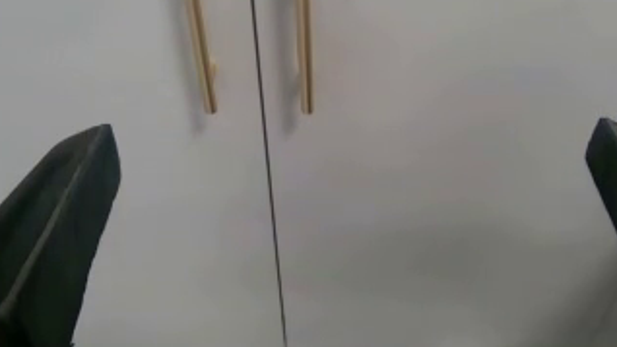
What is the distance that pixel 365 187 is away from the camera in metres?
0.576

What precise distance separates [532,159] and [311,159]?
0.194m

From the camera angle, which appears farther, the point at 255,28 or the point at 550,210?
the point at 550,210

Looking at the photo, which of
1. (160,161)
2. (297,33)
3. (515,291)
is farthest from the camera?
(515,291)

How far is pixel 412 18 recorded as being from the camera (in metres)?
0.452

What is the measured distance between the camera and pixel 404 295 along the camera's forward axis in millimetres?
696

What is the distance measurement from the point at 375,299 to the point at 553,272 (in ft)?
0.631

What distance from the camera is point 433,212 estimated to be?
1.968ft

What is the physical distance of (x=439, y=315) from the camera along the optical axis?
0.726m

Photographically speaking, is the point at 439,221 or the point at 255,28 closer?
the point at 255,28

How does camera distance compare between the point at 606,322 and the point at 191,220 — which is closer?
the point at 191,220

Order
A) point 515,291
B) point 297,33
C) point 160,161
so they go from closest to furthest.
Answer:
point 297,33
point 160,161
point 515,291

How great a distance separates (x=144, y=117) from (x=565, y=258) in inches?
17.47

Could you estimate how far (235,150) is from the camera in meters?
0.542

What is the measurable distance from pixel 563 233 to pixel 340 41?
12.63 inches

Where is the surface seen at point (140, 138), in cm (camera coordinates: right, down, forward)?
(-14.1, -3.0, 53.3)

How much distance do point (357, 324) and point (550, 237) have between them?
241 millimetres

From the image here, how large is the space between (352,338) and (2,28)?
50.8 cm

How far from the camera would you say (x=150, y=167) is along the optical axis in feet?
1.829

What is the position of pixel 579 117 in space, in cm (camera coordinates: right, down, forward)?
(22.4, -4.7, 52.0)

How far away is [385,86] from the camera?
0.495 metres

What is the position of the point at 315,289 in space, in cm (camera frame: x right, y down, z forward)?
(0.7, 12.6, 68.9)

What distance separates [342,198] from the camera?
1.922 ft
